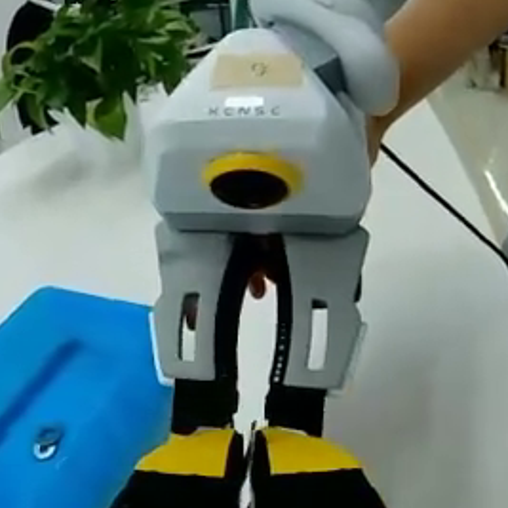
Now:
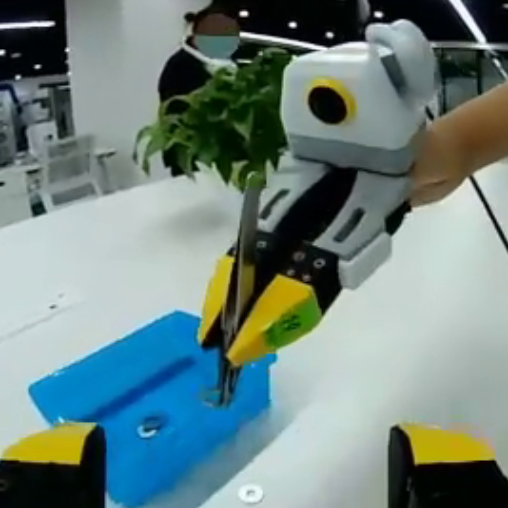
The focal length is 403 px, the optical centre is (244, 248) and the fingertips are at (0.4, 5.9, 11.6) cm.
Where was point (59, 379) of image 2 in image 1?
out of view
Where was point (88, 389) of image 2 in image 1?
out of view
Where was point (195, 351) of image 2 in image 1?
[78, 331]
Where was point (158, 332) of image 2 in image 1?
[29, 317]
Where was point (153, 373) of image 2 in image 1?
[35, 372]
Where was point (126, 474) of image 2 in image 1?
out of view
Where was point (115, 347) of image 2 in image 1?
out of view
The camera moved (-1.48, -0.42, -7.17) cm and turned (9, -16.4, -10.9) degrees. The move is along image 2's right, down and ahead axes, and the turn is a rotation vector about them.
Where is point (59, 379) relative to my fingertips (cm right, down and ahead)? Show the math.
In image 1: out of view, so can't triangulate
Depth ≈ 28.5 cm
Right of the camera ≈ -14.8 cm
Down from the camera ≈ 10.5 cm
Offset = (right, down, depth) - fingertips = (-14.8, 10.5, 28.5) - (0.4, 5.9, 11.6) = (-15.2, 4.6, 16.9) cm
Would the fingertips close on that exact spot? no
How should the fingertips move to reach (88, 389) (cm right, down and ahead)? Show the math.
In image 1: out of view, so can't triangulate
Depth ≈ 30.4 cm
Right of the camera ≈ -13.1 cm
Down from the camera ≈ 11.8 cm
Offset = (right, down, depth) - fingertips = (-13.1, 11.8, 30.4) - (0.4, 5.9, 11.6) = (-13.5, 5.9, 18.8) cm
Would the fingertips close on that exact spot? no
